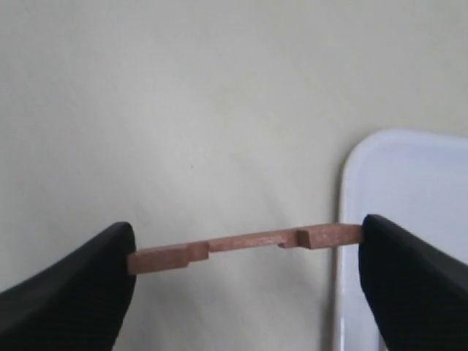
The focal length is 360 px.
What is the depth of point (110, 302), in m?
0.100
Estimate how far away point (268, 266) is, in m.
0.183
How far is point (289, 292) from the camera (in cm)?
18.2
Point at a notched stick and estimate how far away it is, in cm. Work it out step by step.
Location: (245, 242)
Edges: (127, 263), (360, 230)
Apparent span = √((360 − 127)² + (263 − 230)²) = 235 px
Actual span ≈ 7.2 cm
Distance from the camera = focal length × actual span ÷ apparent span = 360 × 7.2 ÷ 235 = 11.0 cm
